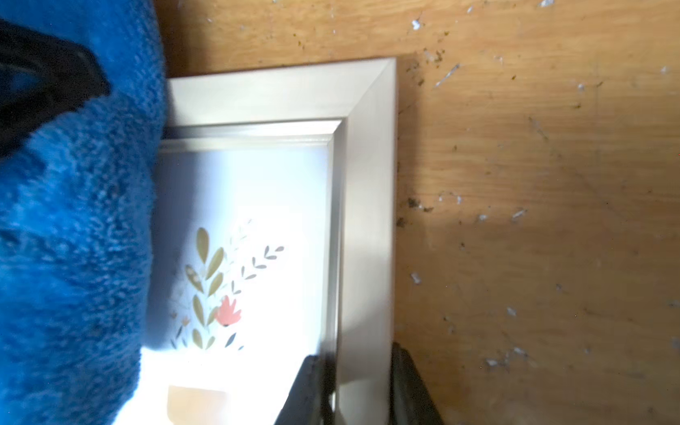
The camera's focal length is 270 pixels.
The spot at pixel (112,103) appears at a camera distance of 9.1 cm.
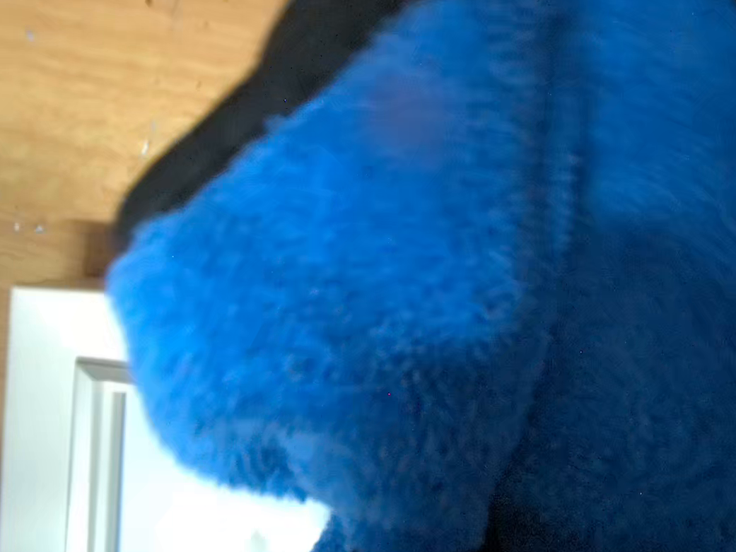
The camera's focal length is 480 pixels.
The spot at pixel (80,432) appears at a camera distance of 13.2 cm.
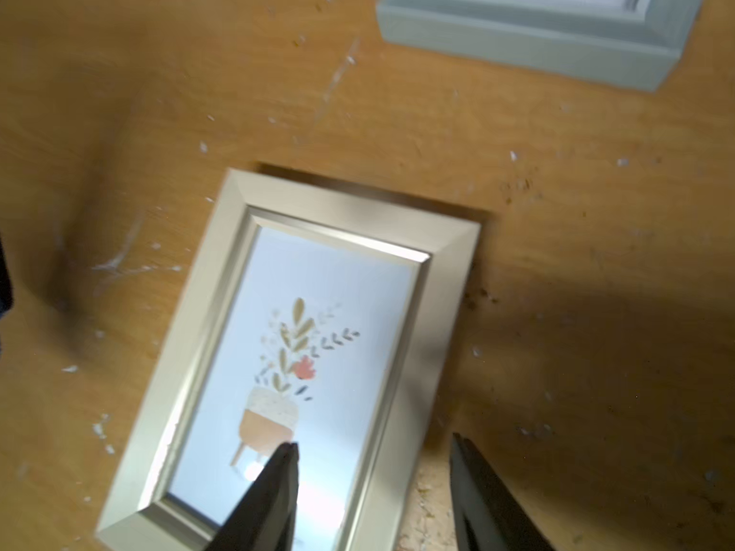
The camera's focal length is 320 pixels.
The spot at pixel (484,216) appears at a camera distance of 16.4 cm.
